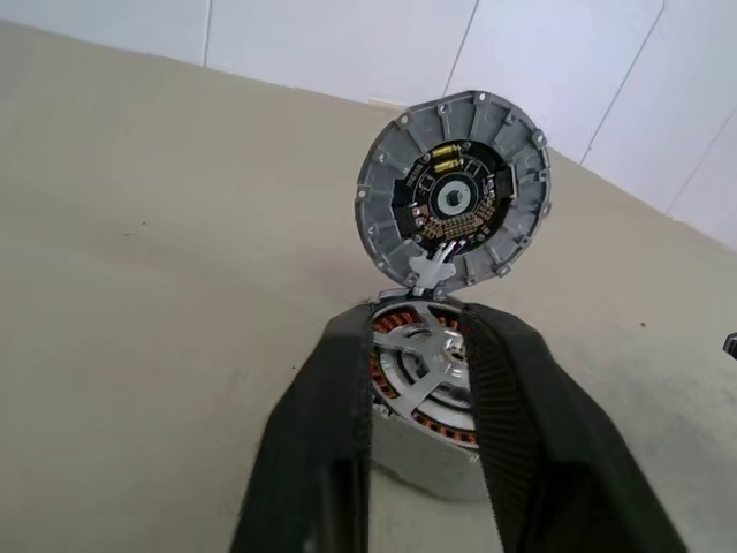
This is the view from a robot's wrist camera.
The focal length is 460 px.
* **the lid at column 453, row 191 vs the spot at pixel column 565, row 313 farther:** The spot at pixel column 565, row 313.
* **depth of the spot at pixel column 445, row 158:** 196 mm.
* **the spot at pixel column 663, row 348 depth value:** 280 mm.
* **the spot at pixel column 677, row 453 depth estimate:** 205 mm.
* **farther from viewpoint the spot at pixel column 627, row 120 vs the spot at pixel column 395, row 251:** The spot at pixel column 627, row 120.
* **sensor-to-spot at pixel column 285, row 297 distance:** 217 mm.
